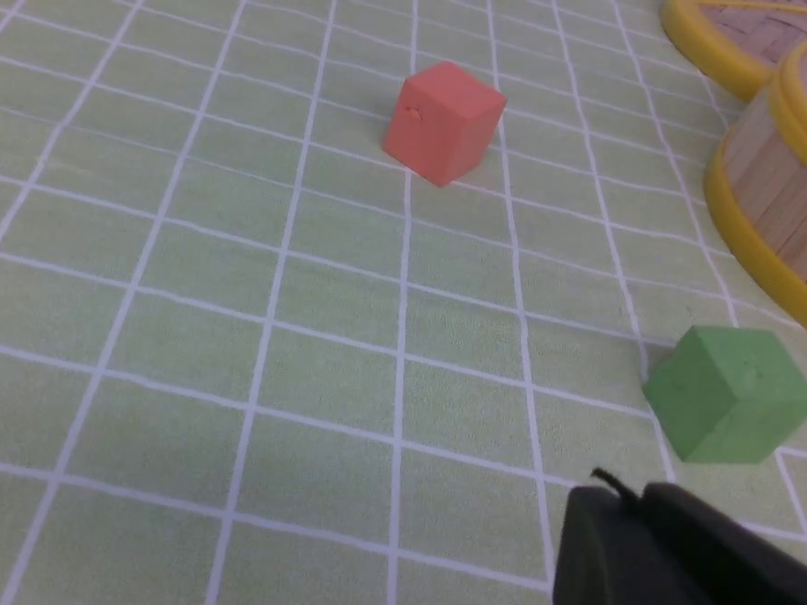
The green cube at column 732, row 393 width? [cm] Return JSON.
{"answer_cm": 5.2}
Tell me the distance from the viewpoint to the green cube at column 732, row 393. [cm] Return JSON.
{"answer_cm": 26.8}
